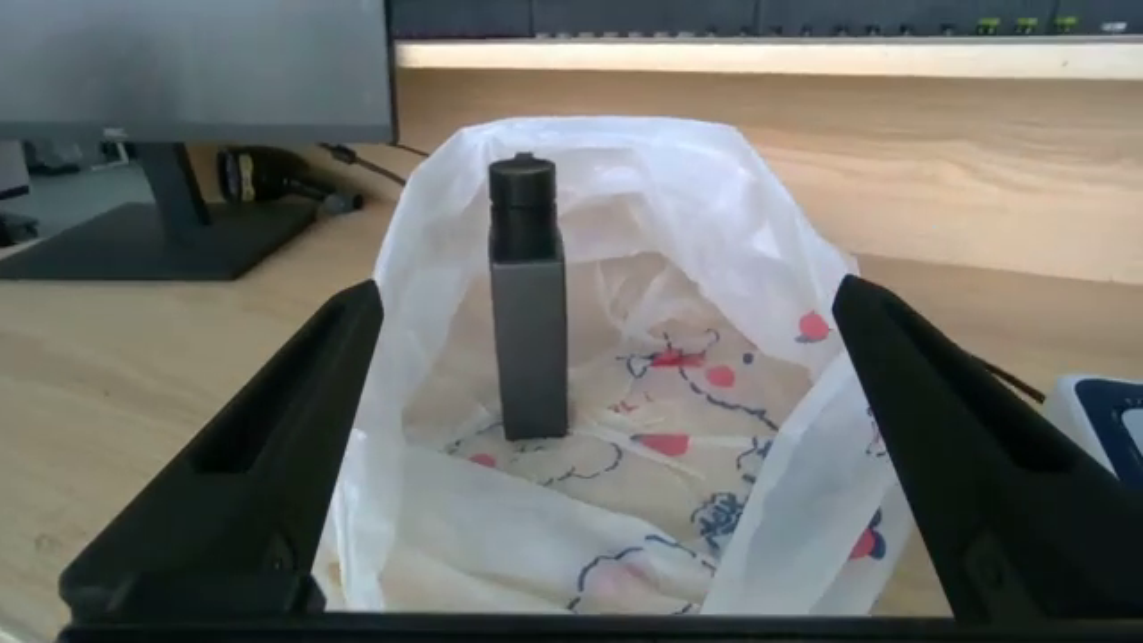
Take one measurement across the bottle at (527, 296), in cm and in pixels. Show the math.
Physical size ~ 3.4 cm
Opposite edges: (491, 298), (564, 295)
Size in the image = sqrt((564 - 491)**2 + (298 - 295)**2) = 73 px
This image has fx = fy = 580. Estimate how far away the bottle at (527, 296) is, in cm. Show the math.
Depth = focal length * physical size / size in the image = 580 * 3.4 / 73 = 27.0 cm
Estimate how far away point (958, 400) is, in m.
0.086
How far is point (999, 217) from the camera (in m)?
0.463
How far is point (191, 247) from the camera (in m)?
0.536
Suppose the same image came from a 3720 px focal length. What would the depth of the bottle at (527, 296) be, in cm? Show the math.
Depth = focal length * physical size / size in the image = 3720 * 3.4 / 73 = 173.3 cm
